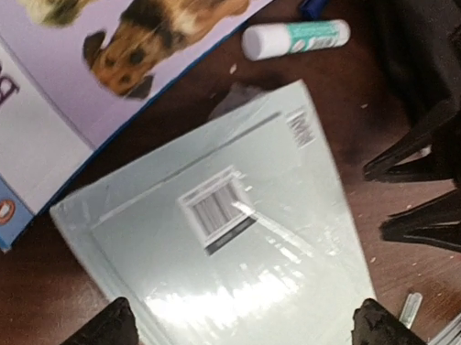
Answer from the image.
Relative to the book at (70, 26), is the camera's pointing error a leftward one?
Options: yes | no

no

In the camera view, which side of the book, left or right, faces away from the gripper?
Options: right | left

left

